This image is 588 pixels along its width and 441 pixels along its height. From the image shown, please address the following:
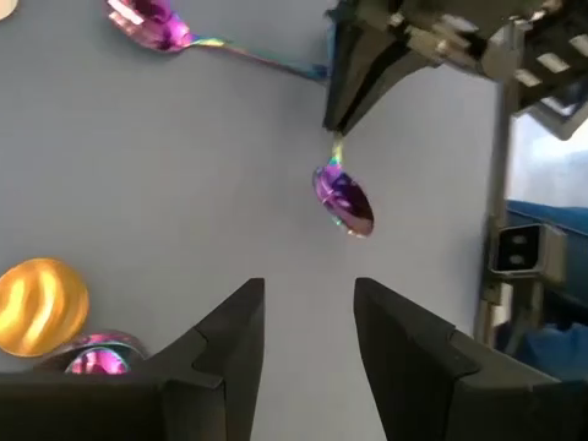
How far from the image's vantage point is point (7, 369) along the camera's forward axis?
0.191 m

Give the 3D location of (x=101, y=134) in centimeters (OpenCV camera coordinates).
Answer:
(-12.1, -5.4, 24.0)

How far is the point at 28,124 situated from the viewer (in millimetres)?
223

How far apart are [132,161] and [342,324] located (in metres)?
0.182

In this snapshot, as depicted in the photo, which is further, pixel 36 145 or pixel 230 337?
pixel 36 145

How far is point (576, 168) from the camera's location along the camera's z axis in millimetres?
2025

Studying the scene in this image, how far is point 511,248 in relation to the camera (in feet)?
1.145

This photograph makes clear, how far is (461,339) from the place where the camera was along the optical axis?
72 mm

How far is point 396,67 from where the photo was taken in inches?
10.34

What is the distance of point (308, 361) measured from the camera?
0.269 meters

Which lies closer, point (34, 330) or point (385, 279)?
point (34, 330)

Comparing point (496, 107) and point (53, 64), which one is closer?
point (53, 64)

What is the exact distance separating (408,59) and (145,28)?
17.1cm

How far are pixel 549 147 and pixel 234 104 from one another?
211.5cm

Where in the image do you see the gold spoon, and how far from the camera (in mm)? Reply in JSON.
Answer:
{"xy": [32, 305], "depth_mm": 190}

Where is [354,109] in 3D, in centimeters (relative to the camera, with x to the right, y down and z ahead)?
(4.2, -7.7, 27.9)

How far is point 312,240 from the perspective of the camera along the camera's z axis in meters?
0.293

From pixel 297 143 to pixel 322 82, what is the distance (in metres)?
0.065
